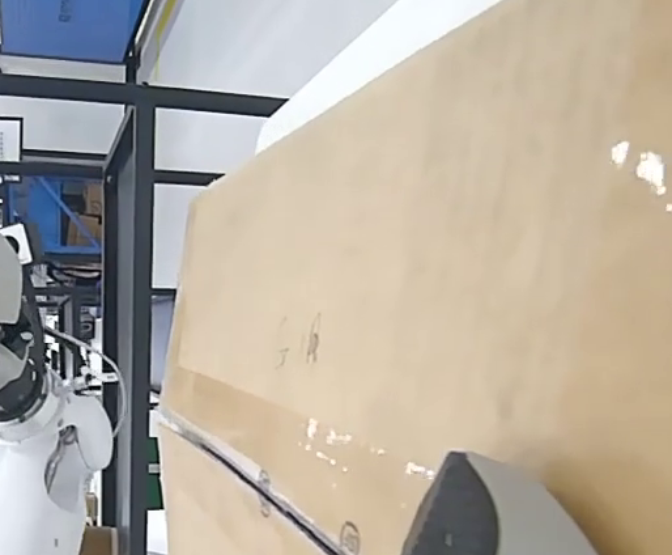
Between point (382, 217) and point (494, 66), the one that lies farther from the camera is point (382, 217).
The distance from the camera to point (277, 439) minus the distance to point (590, 394) comes out to 9.8 centimeters.
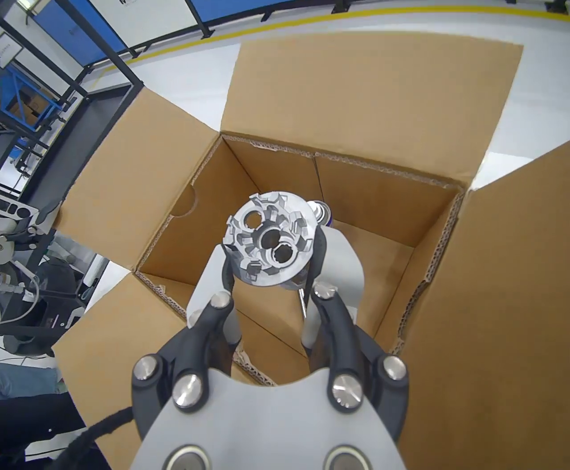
Between point (144, 333) and point (223, 74), the one that lies farther from the camera is point (223, 74).
The distance from the camera to point (206, 29) minus the distance to point (145, 332) comes out to 192.8 centimeters.
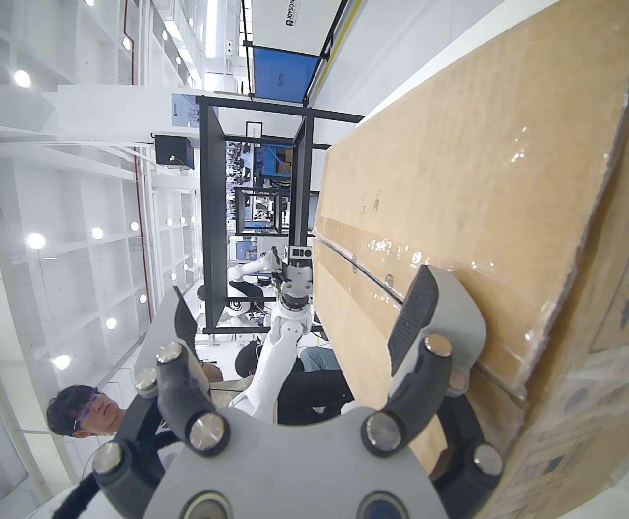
Between point (435, 219) and point (473, 204), the one that lies farther from the camera is point (435, 219).
The distance from the camera to point (331, 375) minus the distance to point (472, 95) comes out to 105.8 centimeters.
